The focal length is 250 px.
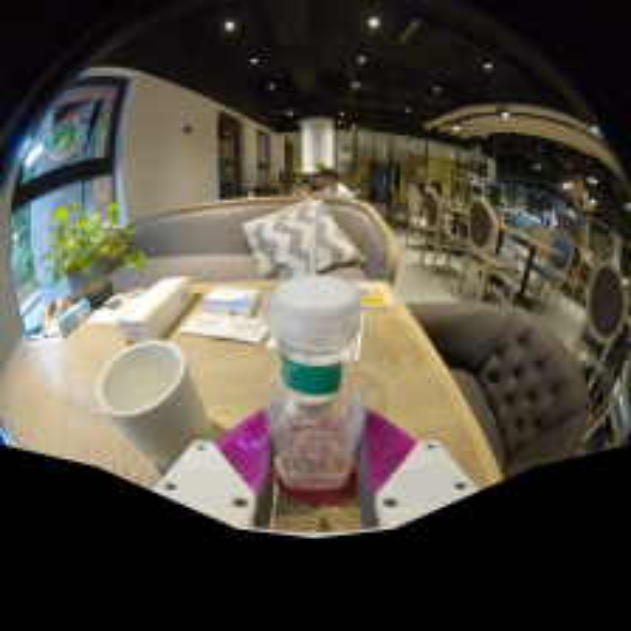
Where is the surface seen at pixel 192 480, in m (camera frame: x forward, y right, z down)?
(0.068, -0.047, 0.063)

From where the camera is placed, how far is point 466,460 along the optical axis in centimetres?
17.4

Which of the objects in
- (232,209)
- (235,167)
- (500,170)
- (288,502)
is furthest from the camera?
(500,170)

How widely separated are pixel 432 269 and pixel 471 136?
15.047ft

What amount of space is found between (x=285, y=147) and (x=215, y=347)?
261.59 inches

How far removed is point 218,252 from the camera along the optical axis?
134.6cm

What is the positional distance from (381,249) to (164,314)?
34.27 inches

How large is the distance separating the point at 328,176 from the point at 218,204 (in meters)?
1.64

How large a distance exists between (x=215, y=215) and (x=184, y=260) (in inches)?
12.64

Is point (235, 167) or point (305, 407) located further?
point (235, 167)

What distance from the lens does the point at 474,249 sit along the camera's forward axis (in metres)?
1.88

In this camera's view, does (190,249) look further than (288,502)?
Yes

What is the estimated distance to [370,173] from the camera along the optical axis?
5.25m

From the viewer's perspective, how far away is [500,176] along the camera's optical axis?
4.14 meters

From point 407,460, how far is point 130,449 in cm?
26.1

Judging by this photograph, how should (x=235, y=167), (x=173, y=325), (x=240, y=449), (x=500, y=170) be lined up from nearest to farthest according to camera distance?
(x=240, y=449)
(x=173, y=325)
(x=235, y=167)
(x=500, y=170)

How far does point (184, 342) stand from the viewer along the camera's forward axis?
1.111ft

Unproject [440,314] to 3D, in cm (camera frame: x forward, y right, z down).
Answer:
(63.2, 35.1, -0.2)

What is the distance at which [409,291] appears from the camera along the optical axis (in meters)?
2.18

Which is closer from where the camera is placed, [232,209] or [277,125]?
[232,209]

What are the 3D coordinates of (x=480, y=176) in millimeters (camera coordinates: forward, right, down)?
(4524, 4295, -3623)

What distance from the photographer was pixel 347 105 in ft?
11.47

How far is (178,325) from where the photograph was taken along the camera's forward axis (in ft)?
1.24
